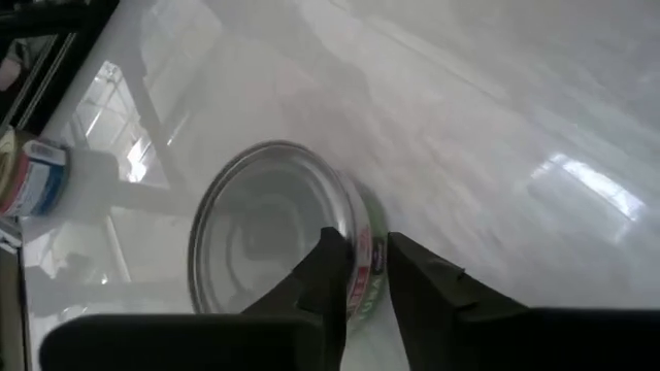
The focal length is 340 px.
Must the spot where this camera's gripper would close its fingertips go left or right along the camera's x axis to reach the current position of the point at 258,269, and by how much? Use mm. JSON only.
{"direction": "left", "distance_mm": 50}

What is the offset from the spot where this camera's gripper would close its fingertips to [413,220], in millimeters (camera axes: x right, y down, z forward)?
(21, -5, 25)

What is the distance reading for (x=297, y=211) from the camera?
6.25 inches

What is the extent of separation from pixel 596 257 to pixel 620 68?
63 millimetres

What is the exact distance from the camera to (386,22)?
16.4cm

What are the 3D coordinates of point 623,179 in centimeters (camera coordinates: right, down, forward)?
(8.9, -0.2, 10.2)

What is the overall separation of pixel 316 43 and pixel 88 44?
34.5cm

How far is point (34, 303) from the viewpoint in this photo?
31.5 centimetres

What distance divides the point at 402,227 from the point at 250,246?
0.271 feet

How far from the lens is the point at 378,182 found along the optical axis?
14.6 cm

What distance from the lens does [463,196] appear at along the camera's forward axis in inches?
4.96

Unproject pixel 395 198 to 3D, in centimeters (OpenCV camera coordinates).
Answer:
(2.6, 0.5, 14.1)

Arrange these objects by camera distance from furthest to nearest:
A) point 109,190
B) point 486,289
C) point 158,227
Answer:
1. point 109,190
2. point 158,227
3. point 486,289

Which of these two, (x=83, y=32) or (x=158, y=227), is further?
(x=83, y=32)

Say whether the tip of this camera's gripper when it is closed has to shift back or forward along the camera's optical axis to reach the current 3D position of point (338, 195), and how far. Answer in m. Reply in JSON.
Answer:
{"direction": "forward", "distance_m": 0.032}

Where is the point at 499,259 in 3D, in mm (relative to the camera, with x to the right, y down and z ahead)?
(57, 26, 115)

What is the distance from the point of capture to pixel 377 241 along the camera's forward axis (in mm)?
136

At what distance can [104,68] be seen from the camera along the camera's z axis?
0.350 m

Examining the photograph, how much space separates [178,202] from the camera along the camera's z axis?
22.3cm

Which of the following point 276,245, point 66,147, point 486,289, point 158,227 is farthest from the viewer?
point 66,147

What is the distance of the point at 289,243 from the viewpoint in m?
0.162

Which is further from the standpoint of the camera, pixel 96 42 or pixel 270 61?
pixel 96 42

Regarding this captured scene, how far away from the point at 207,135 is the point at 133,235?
9.9 cm

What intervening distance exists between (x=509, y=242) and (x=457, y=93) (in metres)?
0.063

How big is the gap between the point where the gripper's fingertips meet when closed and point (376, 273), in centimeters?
2.9

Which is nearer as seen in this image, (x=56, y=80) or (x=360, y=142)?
(x=360, y=142)
